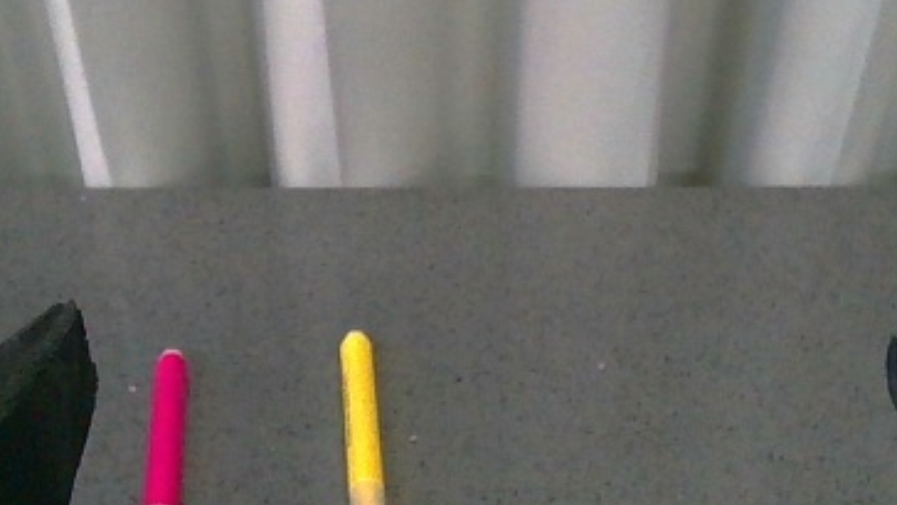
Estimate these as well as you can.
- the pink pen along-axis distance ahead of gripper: 8.7 in
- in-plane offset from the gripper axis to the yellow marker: 1.1 in left and 11.1 in down
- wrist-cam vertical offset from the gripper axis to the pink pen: 11.1 in down
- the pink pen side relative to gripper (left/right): left
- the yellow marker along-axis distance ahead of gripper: 10.0 in
